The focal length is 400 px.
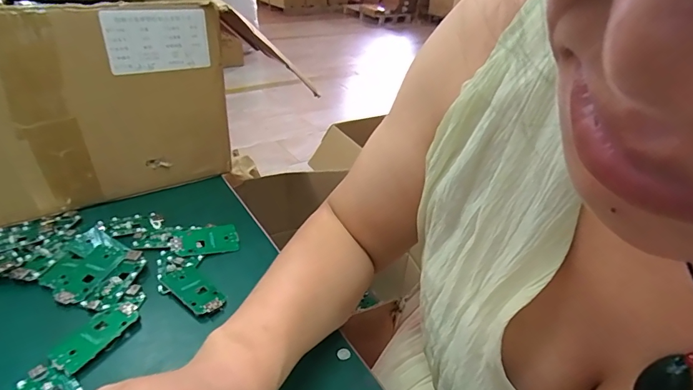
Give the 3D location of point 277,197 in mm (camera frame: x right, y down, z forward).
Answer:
(-155, 6, 903)

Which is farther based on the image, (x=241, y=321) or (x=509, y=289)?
(x=241, y=321)

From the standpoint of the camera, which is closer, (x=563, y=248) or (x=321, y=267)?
(x=563, y=248)

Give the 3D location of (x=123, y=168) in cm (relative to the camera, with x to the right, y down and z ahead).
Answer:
(-25.2, -3.0, 45.5)

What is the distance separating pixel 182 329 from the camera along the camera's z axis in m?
0.33

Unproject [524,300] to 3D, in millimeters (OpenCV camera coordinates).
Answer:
(78, 47, 177)

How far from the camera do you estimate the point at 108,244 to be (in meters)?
0.39

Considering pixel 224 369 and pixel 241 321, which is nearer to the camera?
pixel 224 369

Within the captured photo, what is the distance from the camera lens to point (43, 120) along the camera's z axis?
389 mm

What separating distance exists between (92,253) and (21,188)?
0.12 metres

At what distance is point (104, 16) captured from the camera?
37.7 centimetres

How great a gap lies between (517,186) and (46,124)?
429 millimetres

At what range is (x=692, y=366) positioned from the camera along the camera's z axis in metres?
0.14

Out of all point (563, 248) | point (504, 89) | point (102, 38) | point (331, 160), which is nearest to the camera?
point (563, 248)

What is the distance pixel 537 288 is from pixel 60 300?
1.209 feet

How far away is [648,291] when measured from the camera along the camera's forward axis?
152 mm

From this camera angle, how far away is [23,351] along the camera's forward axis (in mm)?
302

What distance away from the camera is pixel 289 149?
2341 mm

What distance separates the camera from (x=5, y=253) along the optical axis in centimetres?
37.5

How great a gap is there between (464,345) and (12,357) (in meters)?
0.33

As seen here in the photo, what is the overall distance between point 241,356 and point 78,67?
13.17 inches

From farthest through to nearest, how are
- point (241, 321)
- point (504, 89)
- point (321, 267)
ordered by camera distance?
point (321, 267) > point (241, 321) > point (504, 89)

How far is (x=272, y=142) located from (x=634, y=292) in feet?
7.56
